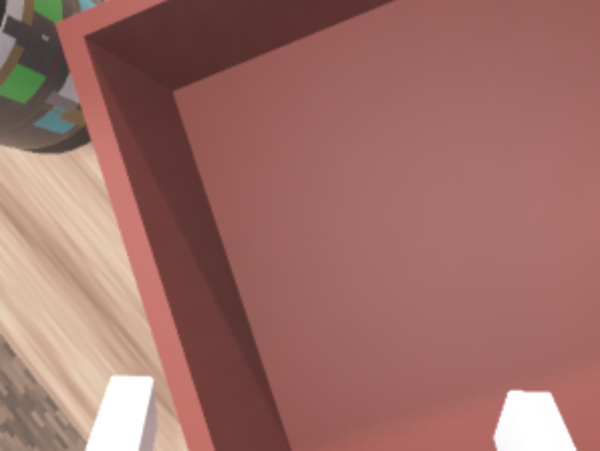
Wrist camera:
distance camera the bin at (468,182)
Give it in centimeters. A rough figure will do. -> 23
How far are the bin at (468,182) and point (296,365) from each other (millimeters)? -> 84
